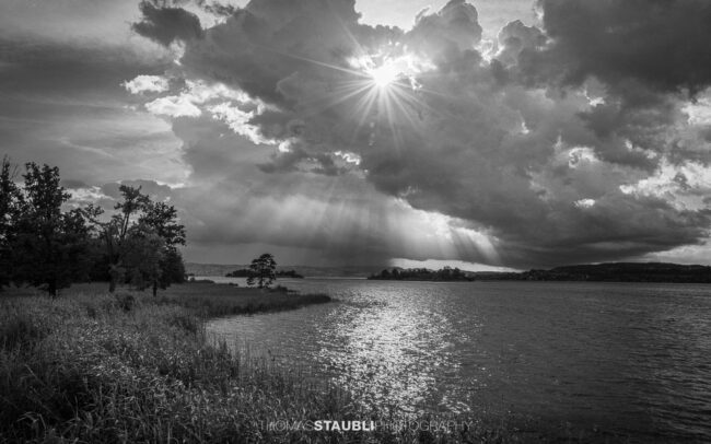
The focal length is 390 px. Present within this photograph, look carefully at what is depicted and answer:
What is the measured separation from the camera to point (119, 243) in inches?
2351

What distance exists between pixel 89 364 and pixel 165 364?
3.47m

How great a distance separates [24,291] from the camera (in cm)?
5597

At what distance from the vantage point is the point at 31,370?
11.8 m

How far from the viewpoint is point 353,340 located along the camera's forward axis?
39.4m

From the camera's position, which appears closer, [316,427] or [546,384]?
[316,427]

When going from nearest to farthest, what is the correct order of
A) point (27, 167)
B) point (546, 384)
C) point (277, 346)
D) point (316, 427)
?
point (316, 427) → point (546, 384) → point (277, 346) → point (27, 167)

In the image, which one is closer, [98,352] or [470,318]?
[98,352]

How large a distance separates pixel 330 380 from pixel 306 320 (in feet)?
104

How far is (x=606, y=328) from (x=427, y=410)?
162ft

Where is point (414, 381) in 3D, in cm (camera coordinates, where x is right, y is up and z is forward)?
(368, -1000, 2419)

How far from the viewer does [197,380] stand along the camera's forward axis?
15.2m

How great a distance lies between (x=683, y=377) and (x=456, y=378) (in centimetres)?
1726

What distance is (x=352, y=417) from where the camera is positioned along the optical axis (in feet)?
43.4

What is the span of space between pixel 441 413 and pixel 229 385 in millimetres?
9930

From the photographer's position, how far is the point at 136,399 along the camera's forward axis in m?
10.4

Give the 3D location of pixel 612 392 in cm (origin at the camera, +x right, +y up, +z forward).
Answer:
(1571, -1042, 2358)

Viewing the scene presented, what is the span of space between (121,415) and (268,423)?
11.8 ft

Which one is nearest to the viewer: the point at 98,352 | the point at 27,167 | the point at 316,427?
the point at 316,427

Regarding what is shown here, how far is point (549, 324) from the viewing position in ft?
194

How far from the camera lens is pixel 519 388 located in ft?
75.8

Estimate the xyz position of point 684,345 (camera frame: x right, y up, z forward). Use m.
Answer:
(36.04, -13.49, 42.22)
